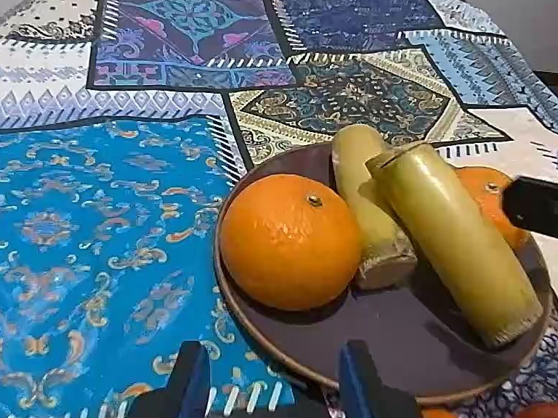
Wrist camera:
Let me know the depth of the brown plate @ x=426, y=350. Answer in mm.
210
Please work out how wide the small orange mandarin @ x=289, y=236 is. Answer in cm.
6.4
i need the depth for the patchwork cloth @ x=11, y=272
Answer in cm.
21.1
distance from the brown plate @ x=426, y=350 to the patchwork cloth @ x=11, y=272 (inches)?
8.7
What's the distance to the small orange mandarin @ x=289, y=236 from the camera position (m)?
0.190
